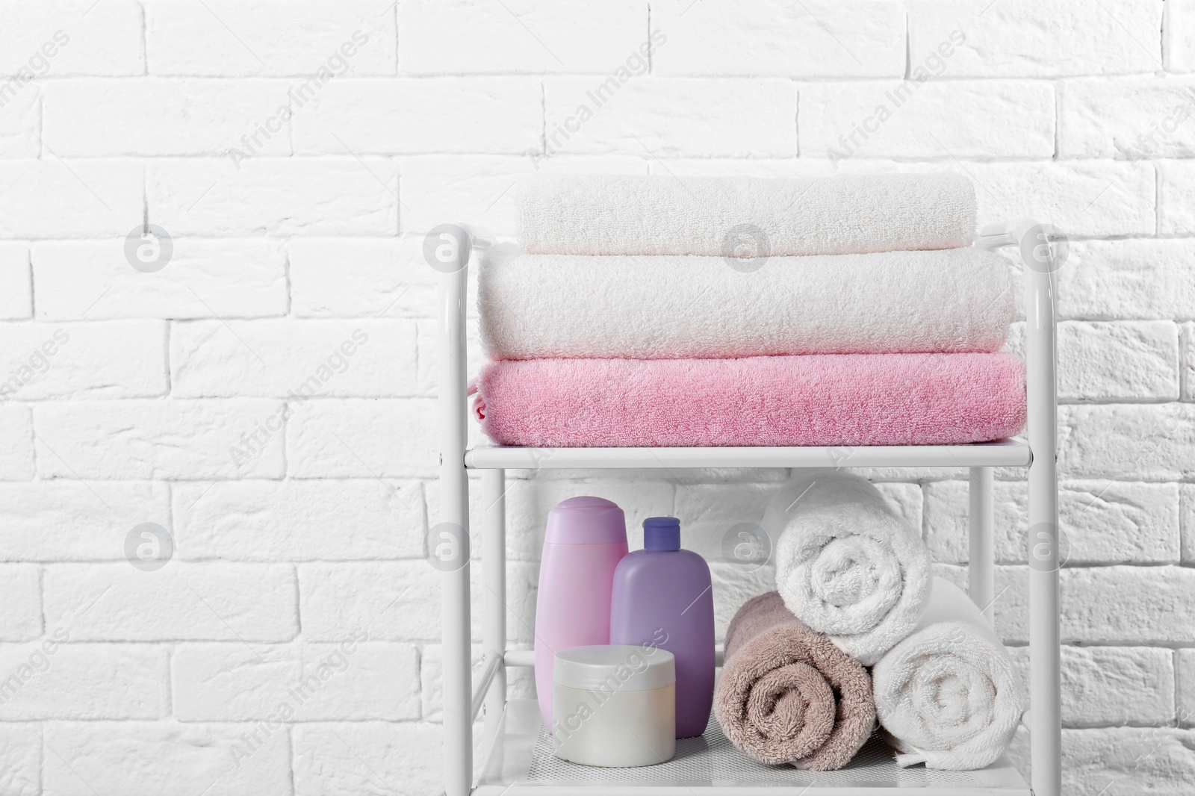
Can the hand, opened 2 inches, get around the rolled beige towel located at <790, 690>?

No.

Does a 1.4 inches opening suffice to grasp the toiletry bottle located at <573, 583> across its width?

No.

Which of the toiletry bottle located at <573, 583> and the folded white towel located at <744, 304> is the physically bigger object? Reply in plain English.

Regardless of how they appear in the image, the bigger of the toiletry bottle located at <573, 583> and the folded white towel located at <744, 304> is the folded white towel.

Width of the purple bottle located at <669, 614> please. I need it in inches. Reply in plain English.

The purple bottle located at <669, 614> has a width of 3.4 inches.

